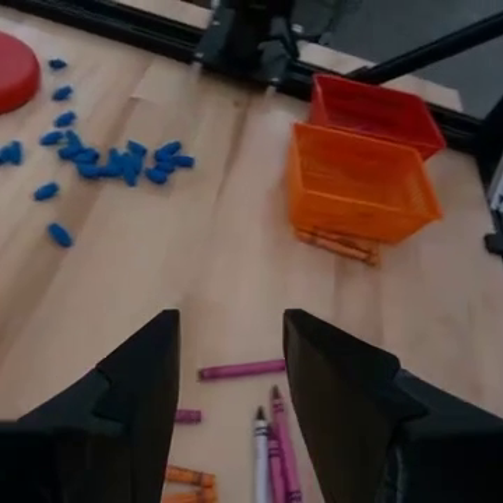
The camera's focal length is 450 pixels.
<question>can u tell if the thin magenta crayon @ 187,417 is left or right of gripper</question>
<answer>left</answer>
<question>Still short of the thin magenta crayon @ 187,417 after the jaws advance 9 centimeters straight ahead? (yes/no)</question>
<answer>Yes.</answer>
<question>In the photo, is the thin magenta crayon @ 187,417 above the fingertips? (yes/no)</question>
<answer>No.</answer>
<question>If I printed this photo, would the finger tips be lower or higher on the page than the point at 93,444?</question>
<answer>Higher.</answer>
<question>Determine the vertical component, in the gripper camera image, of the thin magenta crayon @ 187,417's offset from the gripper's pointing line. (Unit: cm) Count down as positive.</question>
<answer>+16.6</answer>
